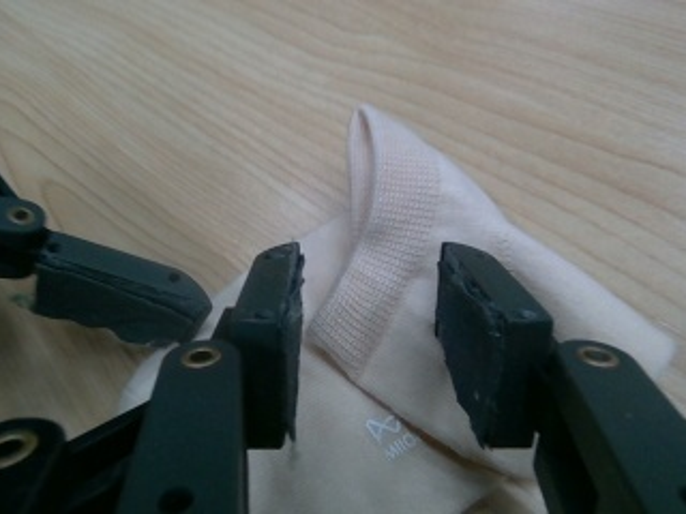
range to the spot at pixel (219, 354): 0.068 meters.
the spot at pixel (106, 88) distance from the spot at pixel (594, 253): 0.198 meters.
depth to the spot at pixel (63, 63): 0.215 meters.
